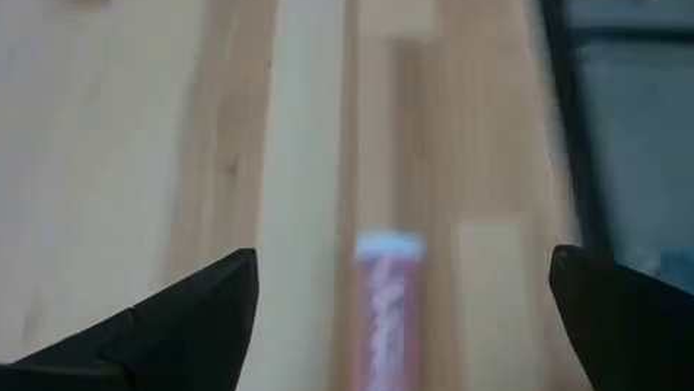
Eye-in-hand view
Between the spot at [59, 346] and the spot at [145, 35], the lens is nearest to the spot at [59, 346].
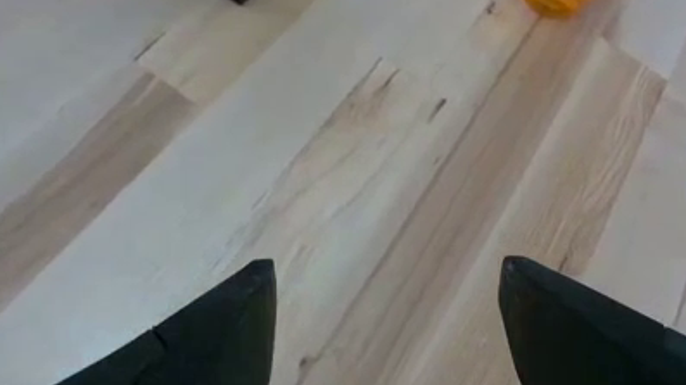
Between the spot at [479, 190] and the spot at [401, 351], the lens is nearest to the spot at [401, 351].
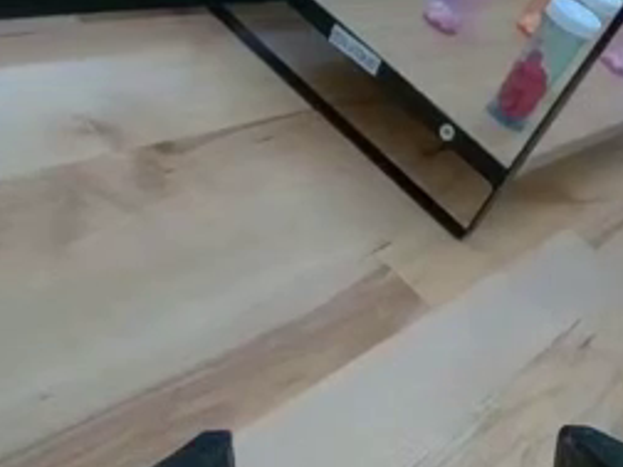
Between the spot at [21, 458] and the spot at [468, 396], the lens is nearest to the spot at [21, 458].
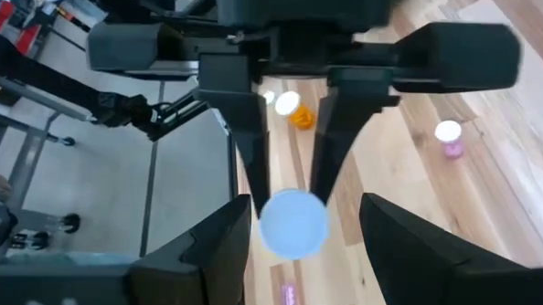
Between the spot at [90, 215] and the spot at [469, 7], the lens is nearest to the spot at [469, 7].
